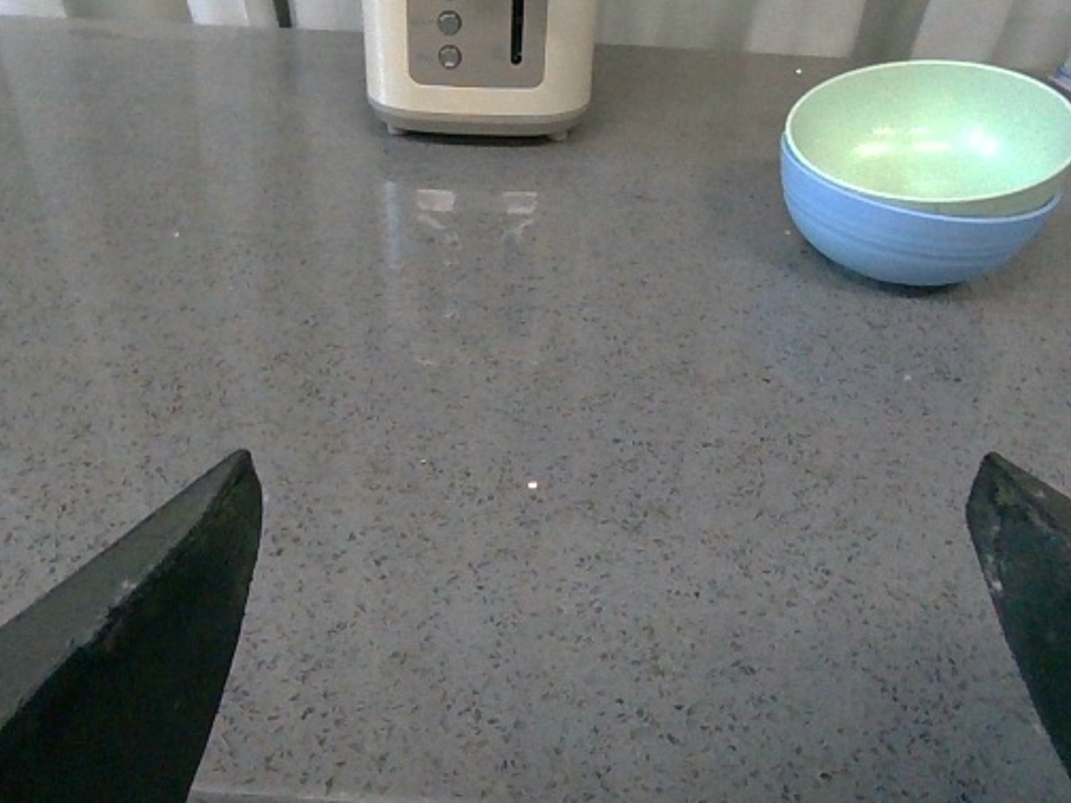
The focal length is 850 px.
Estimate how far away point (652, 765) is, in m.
0.22
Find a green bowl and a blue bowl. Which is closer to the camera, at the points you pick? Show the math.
Green bowl: at (933, 137), depth: about 46.3 cm
Blue bowl: at (880, 239), depth: about 38.5 cm
Comparison: 38.5 < 46.3
Closer: blue bowl
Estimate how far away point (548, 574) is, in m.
0.27
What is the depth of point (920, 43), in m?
0.76
